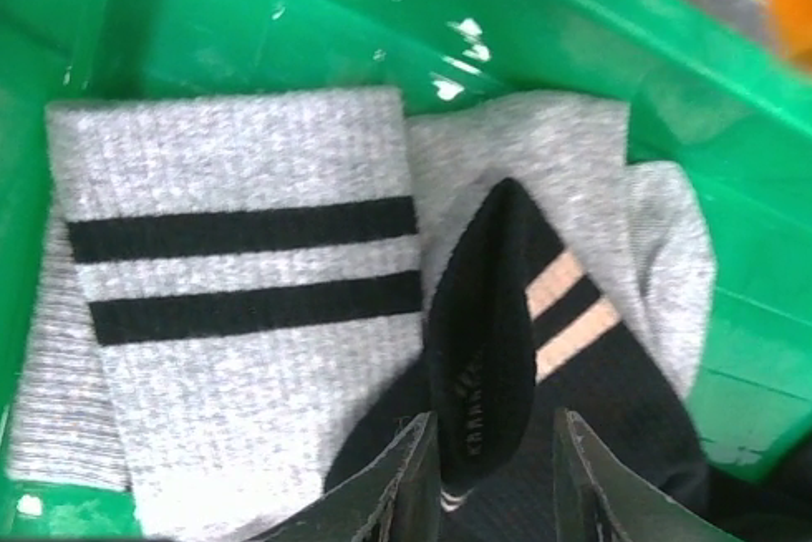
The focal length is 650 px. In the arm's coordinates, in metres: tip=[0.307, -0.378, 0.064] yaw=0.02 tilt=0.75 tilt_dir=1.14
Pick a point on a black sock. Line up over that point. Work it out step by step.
Black sock: pixel (488, 315)
Where the gripper would land: (486, 422)
Offset right in the image ≈ 0.005 m
Offset up in the image ≈ 0.024 m
Image right, in the arm's axes = (cos(yaw), sin(yaw)) = (cos(0.02), sin(0.02)) = (1.000, 0.020)
Image up, in the arm's axes = (-sin(yaw), cos(yaw)) = (-0.020, 1.000)
Move = offset right × image right + offset up × image up = 0.005 × (1.000, 0.020) + 0.024 × (-0.020, 1.000) = (0.005, 0.024) m
Goal = tip + move = (0.307, -0.378) + (0.005, 0.024) = (0.312, -0.354) m
Length of the move = √(0.005² + 0.024²) = 0.025 m
Lined up before the move (within 0.02 m)? 0.025 ≥ 0.02, so no
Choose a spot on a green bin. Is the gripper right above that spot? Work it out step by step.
Green bin: pixel (792, 282)
Where the gripper would land: (486, 422)
Offset right in the image ≈ 0.128 m
Offset up in the image ≈ 0.023 m
Image right, in the arm's axes = (cos(yaw), sin(yaw)) = (cos(0.02), sin(0.02)) = (1.000, 0.020)
Image up, in the arm's axes = (-sin(yaw), cos(yaw)) = (-0.020, 1.000)
Move = offset right × image right + offset up × image up = 0.128 × (1.000, 0.020) + 0.023 × (-0.020, 1.000) = (0.128, 0.026) m
Goal = tip + move = (0.307, -0.378) + (0.128, 0.026) = (0.435, -0.352) m
Length of the move = √(0.128² + 0.026²) = 0.131 m
Lined up (within 0.02 m)? 0.131 ≥ 0.02, so no
